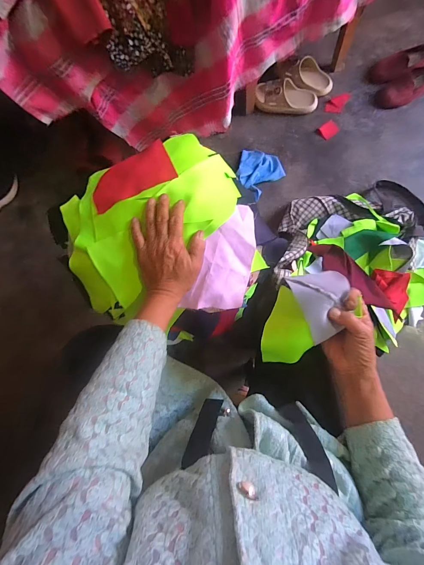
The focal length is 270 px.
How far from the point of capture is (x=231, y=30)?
0.563m

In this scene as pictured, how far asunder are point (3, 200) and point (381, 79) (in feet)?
4.424

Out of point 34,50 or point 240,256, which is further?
point 34,50

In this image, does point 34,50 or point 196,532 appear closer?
point 196,532

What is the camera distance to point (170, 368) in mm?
519

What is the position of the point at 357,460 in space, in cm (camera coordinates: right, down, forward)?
(19.5, 23.8, 36.6)

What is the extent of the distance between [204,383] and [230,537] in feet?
0.972

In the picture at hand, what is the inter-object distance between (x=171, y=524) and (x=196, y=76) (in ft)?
2.753

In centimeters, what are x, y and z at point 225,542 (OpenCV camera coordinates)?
(1.0, 19.4, 20.4)

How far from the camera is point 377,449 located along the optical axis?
348mm

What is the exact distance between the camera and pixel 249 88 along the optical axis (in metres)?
0.927

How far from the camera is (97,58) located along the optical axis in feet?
1.904

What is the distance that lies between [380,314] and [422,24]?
41.89 inches

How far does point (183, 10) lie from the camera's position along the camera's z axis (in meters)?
0.551

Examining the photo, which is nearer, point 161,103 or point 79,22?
point 79,22

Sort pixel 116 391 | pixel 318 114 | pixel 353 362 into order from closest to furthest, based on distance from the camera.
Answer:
pixel 116 391 < pixel 353 362 < pixel 318 114

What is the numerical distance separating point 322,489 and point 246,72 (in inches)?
33.71

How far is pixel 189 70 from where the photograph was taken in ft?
2.171

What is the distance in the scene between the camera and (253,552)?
19.5cm

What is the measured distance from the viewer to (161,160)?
45.4 cm

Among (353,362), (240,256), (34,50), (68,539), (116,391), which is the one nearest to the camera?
(68,539)

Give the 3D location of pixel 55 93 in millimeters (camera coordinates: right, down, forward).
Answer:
(-353, -427, 616)

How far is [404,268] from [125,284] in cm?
74.1
